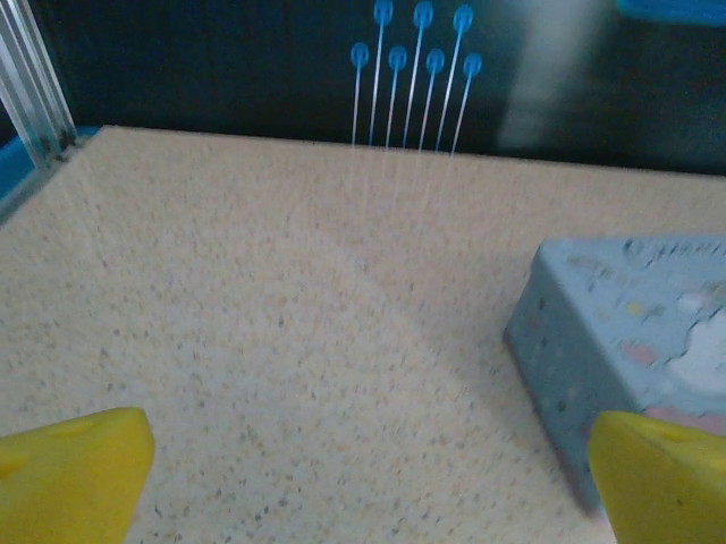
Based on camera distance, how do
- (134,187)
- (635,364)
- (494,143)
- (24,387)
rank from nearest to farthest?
(635,364) → (24,387) → (134,187) → (494,143)

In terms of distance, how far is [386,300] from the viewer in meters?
0.30

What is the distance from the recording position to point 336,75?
438mm

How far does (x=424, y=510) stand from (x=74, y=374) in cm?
20.2

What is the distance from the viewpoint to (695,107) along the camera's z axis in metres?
0.46

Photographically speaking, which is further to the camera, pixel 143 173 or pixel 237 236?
pixel 143 173

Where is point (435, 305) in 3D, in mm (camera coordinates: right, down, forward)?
(50, 24, 306)

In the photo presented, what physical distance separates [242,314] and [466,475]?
0.539 feet

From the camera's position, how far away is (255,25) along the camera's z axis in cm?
40.9

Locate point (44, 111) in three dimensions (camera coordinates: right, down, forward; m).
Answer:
(-0.325, -0.163, 0.446)

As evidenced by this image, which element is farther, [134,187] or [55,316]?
[134,187]

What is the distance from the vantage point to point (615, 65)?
0.43 meters

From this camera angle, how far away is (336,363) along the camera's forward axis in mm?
264

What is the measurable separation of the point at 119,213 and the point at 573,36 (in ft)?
1.44

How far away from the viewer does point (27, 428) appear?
0.723ft

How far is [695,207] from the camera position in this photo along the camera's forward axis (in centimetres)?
43.2

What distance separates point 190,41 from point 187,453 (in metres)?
0.38

